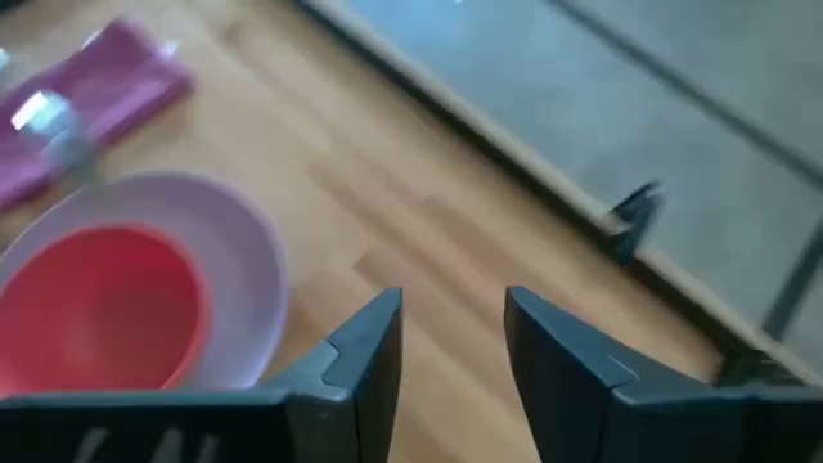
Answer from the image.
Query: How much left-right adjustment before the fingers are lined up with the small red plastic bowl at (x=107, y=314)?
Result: left by 28.6cm
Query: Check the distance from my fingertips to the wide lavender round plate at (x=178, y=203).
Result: 39.3cm
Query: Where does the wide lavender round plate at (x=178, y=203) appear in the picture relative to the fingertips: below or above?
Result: above
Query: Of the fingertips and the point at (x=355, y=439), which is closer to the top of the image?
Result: the fingertips
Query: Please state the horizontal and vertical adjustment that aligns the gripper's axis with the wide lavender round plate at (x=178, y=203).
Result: left by 24.9cm, down by 6.3cm
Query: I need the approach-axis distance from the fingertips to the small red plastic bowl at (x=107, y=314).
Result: 22.0cm
